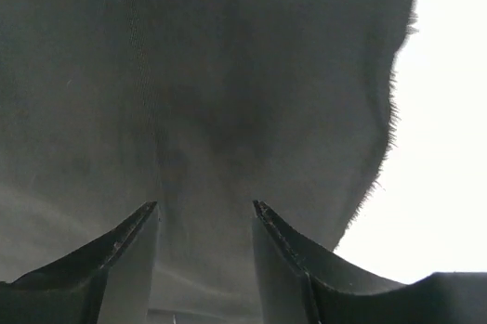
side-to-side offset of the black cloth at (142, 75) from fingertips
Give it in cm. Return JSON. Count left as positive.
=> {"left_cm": 2.5}
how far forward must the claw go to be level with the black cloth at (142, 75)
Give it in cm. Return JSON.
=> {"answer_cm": 4.3}
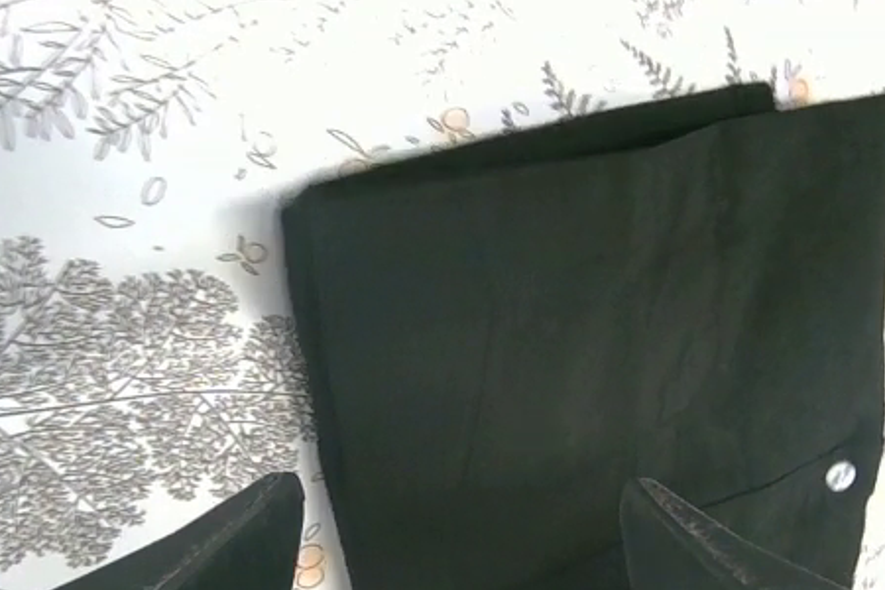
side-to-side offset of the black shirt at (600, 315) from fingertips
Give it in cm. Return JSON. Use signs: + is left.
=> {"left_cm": -4.6}
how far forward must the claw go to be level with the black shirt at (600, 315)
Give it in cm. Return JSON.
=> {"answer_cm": 10.6}
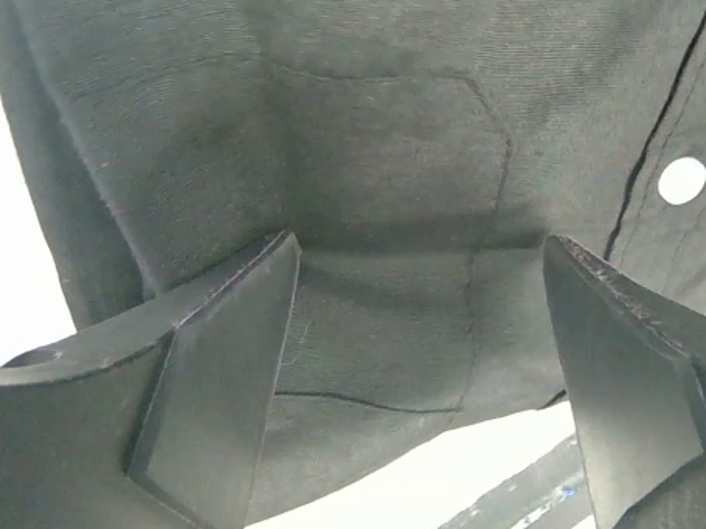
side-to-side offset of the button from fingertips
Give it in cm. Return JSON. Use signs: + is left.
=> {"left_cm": -7.6}
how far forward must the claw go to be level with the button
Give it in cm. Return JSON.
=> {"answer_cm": 2.9}
